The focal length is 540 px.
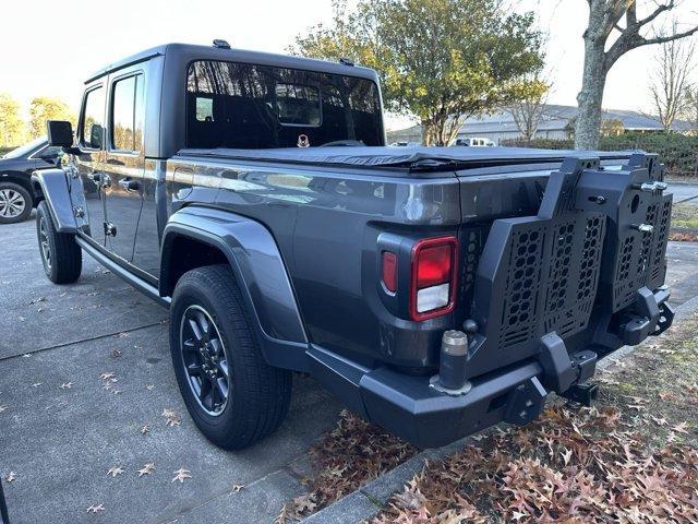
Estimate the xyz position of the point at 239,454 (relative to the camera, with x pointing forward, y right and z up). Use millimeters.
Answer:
(2779, -567, -995)

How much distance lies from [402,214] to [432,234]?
0.40 feet

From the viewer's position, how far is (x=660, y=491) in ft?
7.48

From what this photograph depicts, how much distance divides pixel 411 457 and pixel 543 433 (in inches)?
27.4

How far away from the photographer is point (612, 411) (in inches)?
117

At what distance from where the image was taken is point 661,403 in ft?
10.0

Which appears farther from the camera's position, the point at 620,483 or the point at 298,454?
the point at 298,454

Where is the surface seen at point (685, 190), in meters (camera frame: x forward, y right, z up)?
(15.92, 9.96, 2.12)

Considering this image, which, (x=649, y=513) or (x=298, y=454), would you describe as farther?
(x=298, y=454)

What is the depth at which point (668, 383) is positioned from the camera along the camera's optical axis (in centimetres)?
328

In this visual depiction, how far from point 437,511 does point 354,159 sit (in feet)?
4.74

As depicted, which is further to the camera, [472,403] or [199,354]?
[199,354]

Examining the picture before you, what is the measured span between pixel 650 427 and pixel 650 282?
0.77 metres

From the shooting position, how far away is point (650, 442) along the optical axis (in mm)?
2699

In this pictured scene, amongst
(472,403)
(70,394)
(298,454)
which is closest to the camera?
(472,403)

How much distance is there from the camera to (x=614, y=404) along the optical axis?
120 inches

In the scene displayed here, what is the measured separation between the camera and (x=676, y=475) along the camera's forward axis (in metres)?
2.42

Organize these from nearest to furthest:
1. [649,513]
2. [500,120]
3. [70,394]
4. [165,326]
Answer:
[649,513]
[70,394]
[165,326]
[500,120]

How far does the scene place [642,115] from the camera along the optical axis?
125 feet

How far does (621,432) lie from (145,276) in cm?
304

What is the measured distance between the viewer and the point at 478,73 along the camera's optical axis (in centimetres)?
1627

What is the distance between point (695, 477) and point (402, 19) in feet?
54.5

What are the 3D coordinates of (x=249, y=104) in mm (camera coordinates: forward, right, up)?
(3621, -672, 1061)
